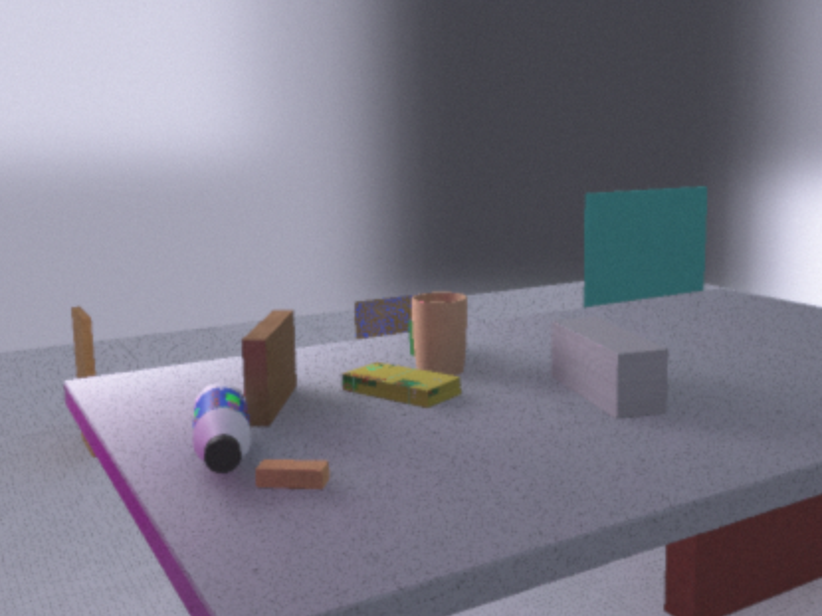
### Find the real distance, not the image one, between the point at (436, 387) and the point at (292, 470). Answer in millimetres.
248 millimetres

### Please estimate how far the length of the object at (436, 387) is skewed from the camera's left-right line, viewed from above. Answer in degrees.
39°

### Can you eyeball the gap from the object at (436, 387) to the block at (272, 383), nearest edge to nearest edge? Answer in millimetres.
54 millimetres

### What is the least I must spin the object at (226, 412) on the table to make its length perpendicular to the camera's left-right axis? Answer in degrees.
12°

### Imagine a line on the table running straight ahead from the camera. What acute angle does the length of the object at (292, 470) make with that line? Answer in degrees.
80°

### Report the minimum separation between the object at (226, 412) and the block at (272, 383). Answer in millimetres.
6 millimetres

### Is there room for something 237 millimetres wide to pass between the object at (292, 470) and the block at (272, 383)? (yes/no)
no

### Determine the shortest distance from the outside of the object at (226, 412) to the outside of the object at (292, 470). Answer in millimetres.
16 millimetres

